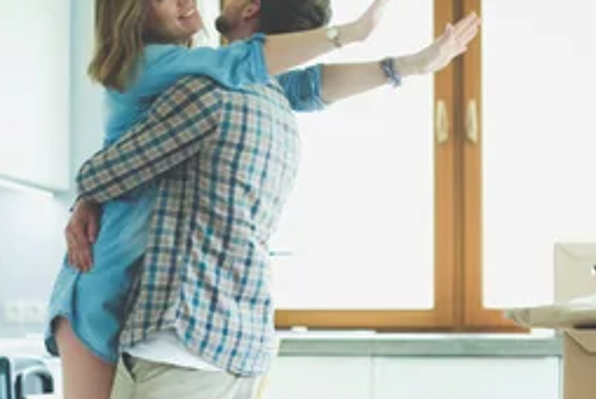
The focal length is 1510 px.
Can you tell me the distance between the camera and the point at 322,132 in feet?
17.0

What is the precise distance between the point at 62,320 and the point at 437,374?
193 centimetres

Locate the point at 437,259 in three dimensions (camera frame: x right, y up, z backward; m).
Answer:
(0.47, -0.20, -5.05)

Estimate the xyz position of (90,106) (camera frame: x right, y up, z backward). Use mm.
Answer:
(-695, 309, -5087)

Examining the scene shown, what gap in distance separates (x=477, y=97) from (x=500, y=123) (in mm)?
118

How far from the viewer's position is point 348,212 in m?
5.13

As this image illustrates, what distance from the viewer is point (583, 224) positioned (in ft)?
16.5

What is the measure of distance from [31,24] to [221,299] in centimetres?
223

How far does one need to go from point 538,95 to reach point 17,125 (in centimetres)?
174

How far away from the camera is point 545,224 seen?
16.6 ft

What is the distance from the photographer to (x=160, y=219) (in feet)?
8.87

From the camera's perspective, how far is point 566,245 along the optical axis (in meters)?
4.34

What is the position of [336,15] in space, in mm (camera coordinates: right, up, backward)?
(131, 623, -5178)

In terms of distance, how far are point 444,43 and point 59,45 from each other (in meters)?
2.38

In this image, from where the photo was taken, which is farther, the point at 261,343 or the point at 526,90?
the point at 526,90

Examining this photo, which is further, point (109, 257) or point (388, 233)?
point (388, 233)

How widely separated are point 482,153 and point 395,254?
0.44 m

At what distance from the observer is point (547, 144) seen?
5086 mm

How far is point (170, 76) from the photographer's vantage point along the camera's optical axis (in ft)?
8.93

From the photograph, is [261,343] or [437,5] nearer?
[261,343]

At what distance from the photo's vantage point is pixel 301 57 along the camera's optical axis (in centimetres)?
267
